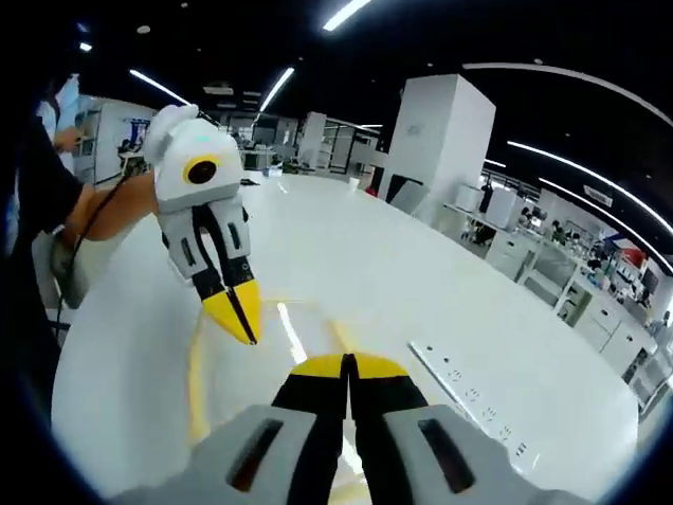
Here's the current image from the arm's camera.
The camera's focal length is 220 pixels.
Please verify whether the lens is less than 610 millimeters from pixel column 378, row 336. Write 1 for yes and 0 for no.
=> 1
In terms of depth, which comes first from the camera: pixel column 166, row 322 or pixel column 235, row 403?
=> pixel column 235, row 403
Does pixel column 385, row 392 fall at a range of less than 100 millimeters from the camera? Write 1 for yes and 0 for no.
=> 1
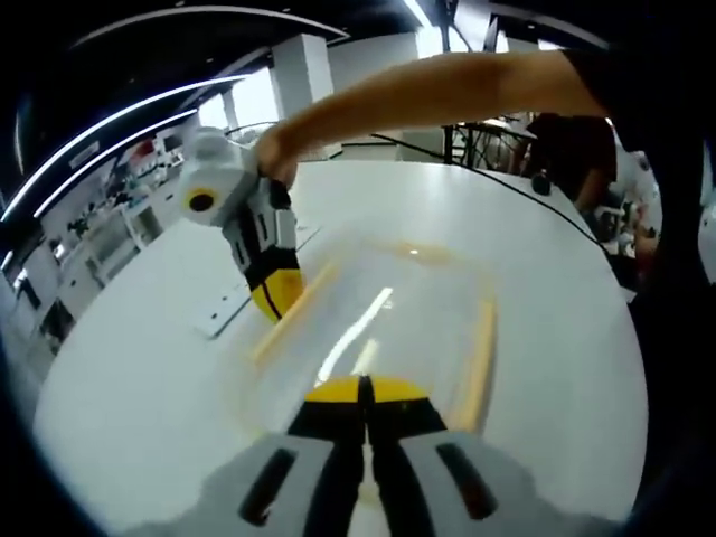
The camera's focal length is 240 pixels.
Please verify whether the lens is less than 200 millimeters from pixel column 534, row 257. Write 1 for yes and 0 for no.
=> 0
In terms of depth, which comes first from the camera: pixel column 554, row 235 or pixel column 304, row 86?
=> pixel column 554, row 235
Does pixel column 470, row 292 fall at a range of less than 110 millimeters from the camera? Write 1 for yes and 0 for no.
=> 0
